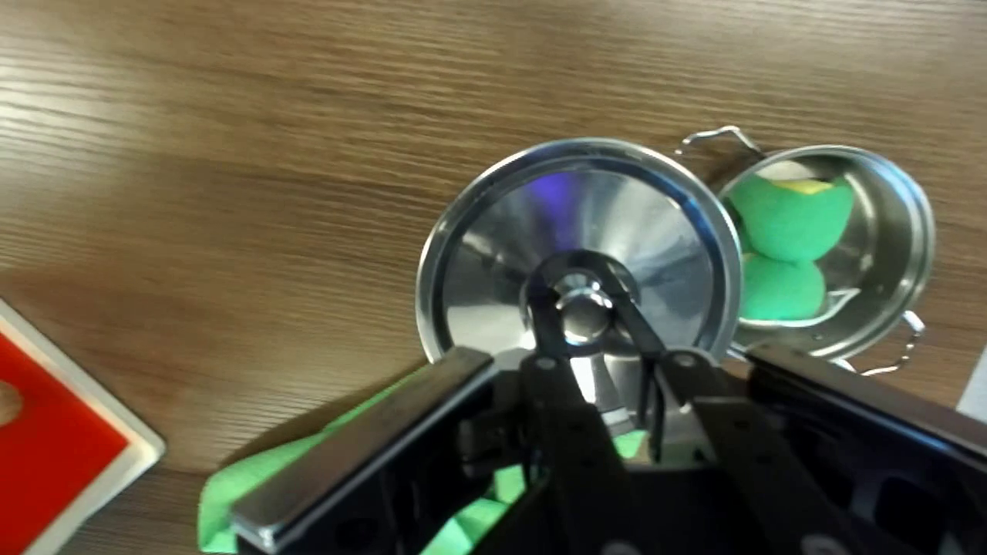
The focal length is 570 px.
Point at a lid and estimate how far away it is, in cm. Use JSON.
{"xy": [591, 193], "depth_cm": 17.6}
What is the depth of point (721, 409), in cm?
10.2
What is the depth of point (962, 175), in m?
0.260
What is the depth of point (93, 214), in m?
0.297
